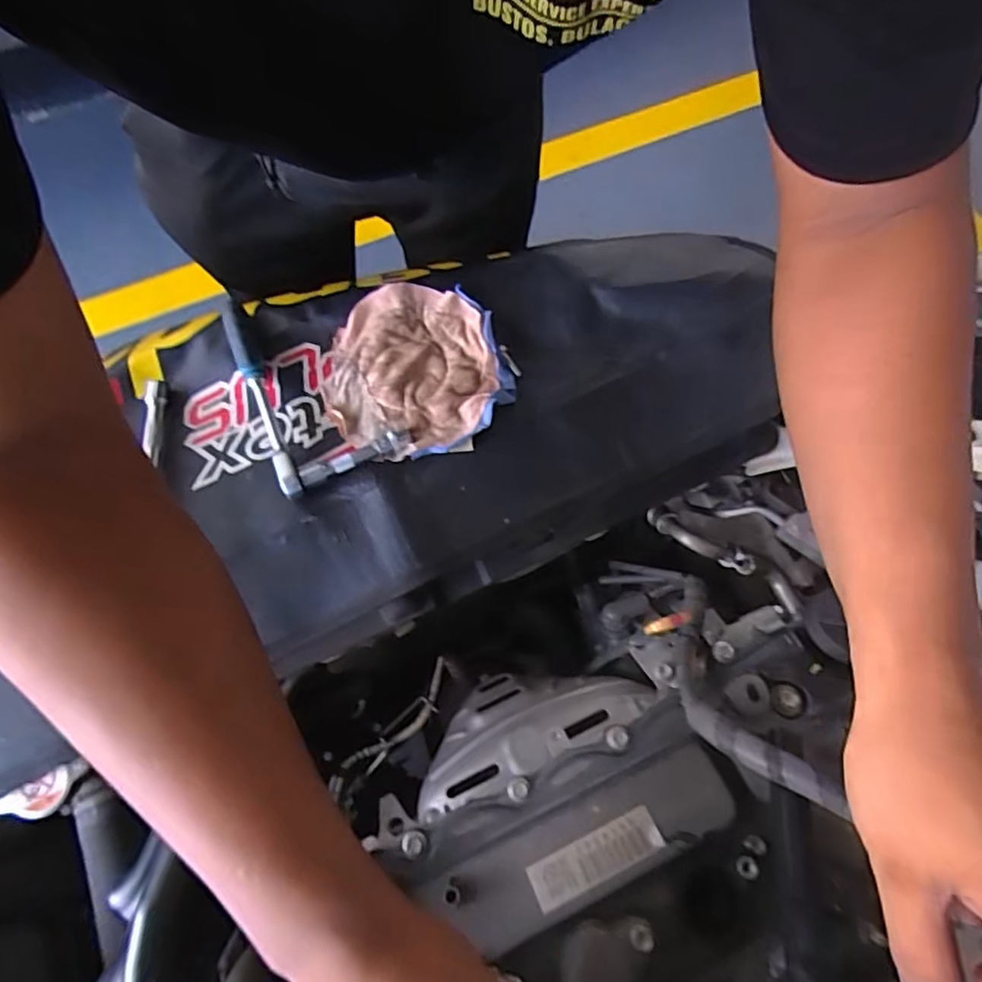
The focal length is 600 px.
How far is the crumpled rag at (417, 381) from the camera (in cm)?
51.5
